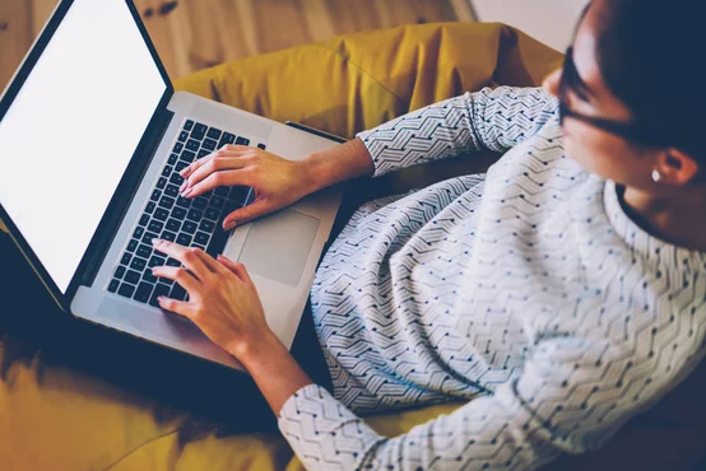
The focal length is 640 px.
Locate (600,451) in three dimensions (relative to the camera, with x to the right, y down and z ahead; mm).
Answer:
(302, 263, 787)

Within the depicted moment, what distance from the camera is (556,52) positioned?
125 cm

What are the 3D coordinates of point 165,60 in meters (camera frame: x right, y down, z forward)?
(-0.50, -0.47, 1.70)

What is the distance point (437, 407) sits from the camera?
2.90 feet

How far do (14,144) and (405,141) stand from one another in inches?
22.2

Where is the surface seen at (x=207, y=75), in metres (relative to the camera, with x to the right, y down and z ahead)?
(-0.27, -0.30, 1.20)

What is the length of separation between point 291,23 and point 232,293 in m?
1.20

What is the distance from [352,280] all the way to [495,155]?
0.38 metres

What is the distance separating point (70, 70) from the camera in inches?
32.2

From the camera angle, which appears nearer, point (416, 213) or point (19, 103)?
point (19, 103)

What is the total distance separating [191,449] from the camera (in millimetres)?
915

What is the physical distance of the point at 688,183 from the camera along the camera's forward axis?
2.00ft

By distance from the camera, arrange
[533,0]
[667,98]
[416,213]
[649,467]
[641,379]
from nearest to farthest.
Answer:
1. [667,98]
2. [641,379]
3. [649,467]
4. [416,213]
5. [533,0]

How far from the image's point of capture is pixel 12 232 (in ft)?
2.40

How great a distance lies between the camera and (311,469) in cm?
77

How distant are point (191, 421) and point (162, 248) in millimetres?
274

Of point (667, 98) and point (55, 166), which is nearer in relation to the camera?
point (667, 98)

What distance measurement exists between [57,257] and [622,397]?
690mm

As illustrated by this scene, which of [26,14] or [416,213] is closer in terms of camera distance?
[416,213]

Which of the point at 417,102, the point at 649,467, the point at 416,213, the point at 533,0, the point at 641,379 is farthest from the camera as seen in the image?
the point at 533,0

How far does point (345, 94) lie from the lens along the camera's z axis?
1216 millimetres

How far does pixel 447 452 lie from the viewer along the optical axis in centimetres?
70

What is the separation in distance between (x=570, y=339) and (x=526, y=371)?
56 mm
